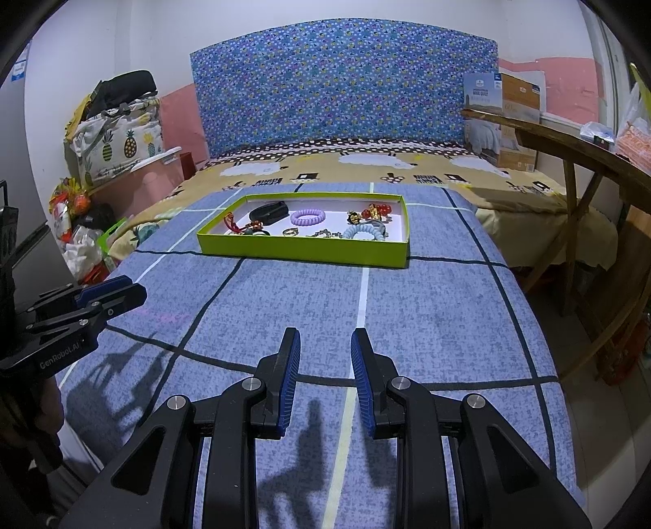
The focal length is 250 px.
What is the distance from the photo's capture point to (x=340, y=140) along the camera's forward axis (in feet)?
4.41

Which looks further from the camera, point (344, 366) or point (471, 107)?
point (471, 107)

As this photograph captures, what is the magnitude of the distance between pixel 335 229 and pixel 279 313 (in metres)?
0.17

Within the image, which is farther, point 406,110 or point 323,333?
point 406,110

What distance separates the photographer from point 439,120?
120.9 cm

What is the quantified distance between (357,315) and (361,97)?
1.45 metres

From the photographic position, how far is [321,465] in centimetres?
12.1

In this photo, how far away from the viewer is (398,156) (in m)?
1.08

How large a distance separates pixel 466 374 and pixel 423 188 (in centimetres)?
42.0

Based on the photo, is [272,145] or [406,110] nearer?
[406,110]

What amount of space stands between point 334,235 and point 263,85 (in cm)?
142.0

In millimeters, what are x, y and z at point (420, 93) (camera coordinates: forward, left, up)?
(1123, -575, 1064)

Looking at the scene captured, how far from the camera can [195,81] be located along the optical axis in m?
1.12

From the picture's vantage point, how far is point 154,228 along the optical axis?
667mm

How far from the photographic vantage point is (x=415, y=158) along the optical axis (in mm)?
1045

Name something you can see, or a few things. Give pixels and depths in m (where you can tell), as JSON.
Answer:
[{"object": "shallow lime-green box", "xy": [303, 248], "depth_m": 0.285}, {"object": "small metal ring", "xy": [291, 232]}, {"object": "wooden table", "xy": [577, 147]}, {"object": "purple coil ring", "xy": [308, 217]}, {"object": "pale blue coil", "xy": [364, 232], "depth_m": 0.339}, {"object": "bedspread", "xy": [407, 318], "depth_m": 0.214}]

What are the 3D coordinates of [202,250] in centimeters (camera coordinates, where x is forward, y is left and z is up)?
(32.7, 17.3, 3.3)

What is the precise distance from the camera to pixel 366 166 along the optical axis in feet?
3.03
